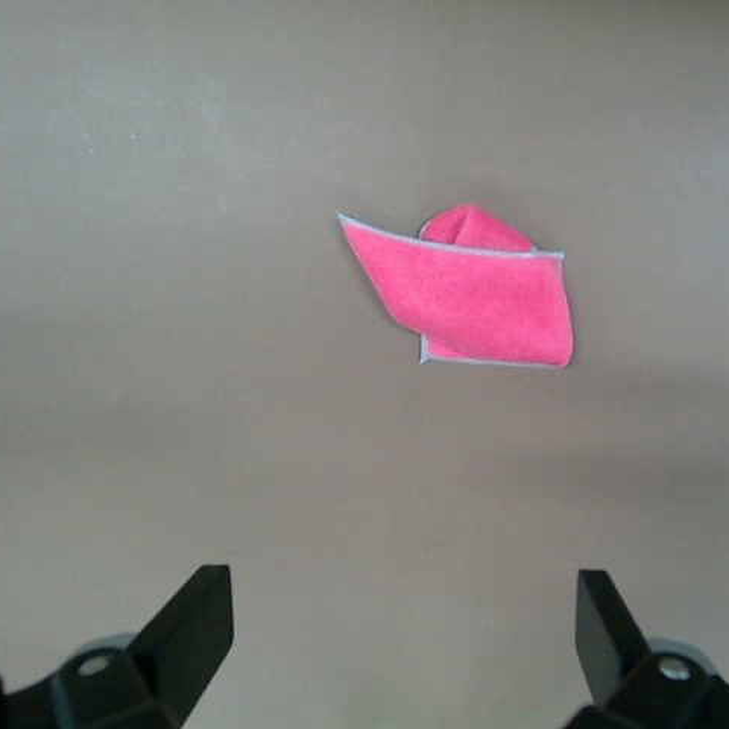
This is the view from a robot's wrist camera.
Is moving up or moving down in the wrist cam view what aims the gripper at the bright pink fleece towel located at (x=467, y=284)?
Up.
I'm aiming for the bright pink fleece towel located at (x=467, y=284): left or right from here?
Right.
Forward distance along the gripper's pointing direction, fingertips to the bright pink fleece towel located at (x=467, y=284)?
14.0 in.
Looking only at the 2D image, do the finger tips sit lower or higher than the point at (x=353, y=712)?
Higher.
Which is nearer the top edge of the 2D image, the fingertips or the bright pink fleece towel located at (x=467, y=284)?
The bright pink fleece towel located at (x=467, y=284).
